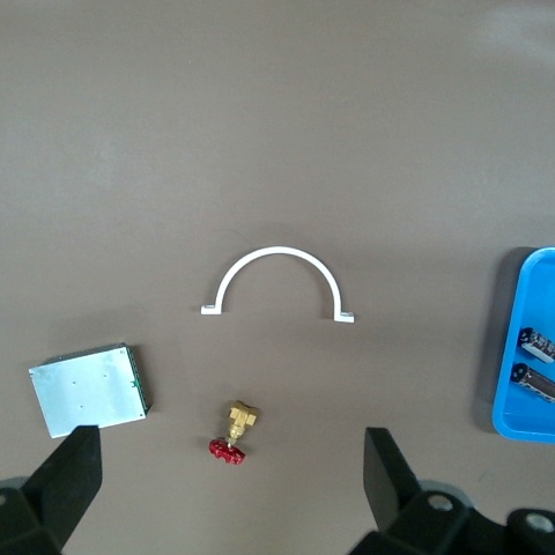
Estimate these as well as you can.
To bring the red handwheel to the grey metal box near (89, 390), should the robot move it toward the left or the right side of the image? left
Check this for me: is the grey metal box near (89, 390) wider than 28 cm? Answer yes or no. no
